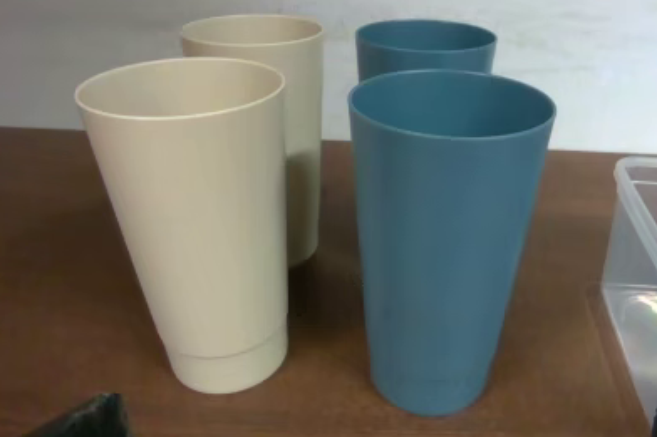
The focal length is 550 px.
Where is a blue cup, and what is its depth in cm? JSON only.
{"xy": [428, 186], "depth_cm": 21.3}
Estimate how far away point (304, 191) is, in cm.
38.3
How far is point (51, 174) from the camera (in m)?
0.54
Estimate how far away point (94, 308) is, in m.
0.36
